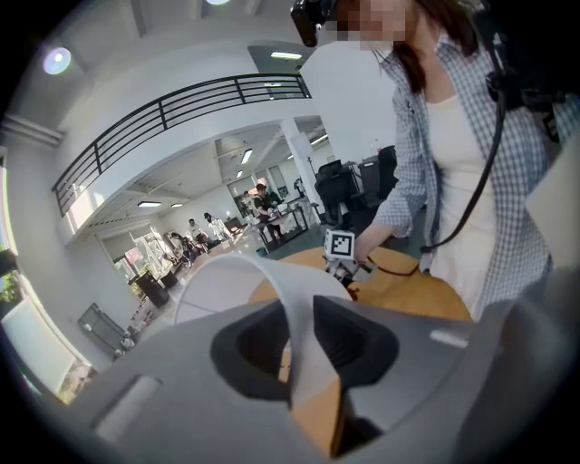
Operator: Under 20 cm from the camera, the spot at pixel (401, 216)?
Robot: no
Operator: 600 cm — is the spot at pixel (301, 232) closer than that to the camera?
Robot: yes
Operator: Depth estimate for the spot at pixel (234, 185), please. [centimetres]
Robot: about 450 cm
Operator: Give the depth of the spot at pixel (333, 209) relative to the camera. [centimetres]
Robot: about 170 cm
Operator: Would the spot at pixel (343, 200) be more than 84 cm from the camera in this shot?
Robot: yes
Operator: What is the distance between the camera and the spot at pixel (180, 259), in centimetres?
Robot: about 436 cm
Operator: How far back from the lens is the spot at pixel (282, 159), in centimetres?
Robot: about 470 cm
